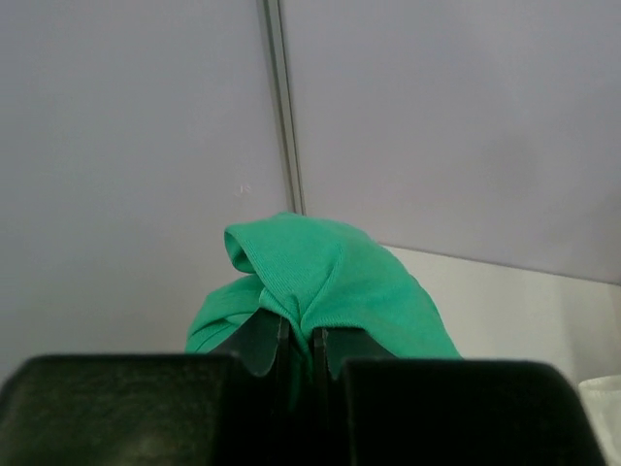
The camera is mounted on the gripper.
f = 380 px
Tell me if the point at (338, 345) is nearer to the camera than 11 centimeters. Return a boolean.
true
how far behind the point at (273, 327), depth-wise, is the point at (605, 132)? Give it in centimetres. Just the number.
47.2
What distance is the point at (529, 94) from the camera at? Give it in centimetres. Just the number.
55.9
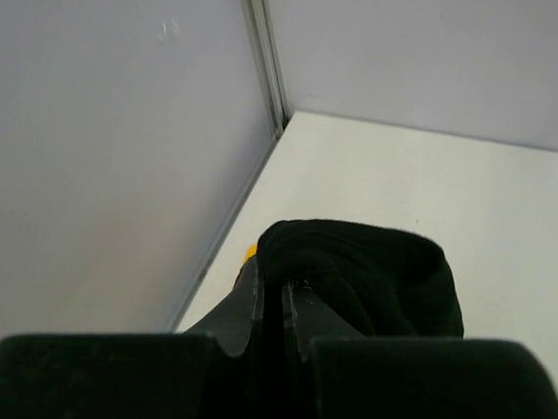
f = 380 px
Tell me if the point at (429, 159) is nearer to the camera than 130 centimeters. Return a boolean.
true
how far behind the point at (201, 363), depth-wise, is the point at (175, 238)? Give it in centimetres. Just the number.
50.1
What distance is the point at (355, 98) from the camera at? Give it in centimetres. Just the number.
65.1
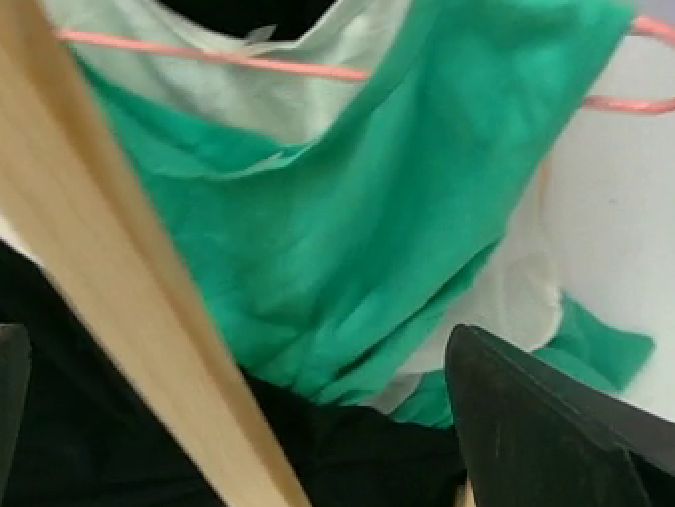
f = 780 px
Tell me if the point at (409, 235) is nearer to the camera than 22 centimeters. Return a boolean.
false
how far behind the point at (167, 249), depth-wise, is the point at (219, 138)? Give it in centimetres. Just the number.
17.1
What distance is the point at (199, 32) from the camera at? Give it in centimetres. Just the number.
42.9
